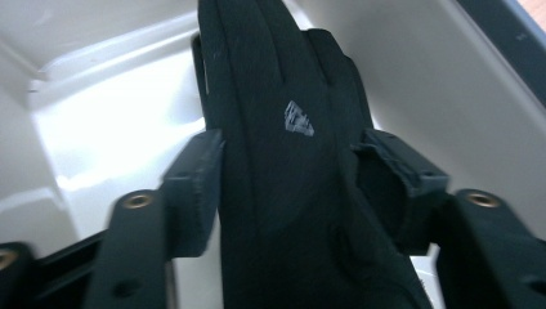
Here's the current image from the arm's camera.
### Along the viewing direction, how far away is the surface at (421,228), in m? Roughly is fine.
~0.08 metres

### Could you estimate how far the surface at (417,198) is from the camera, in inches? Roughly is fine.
~3 inches

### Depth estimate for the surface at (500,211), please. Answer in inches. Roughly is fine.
~3 inches

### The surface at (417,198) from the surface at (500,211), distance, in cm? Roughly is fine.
~2 centimetres

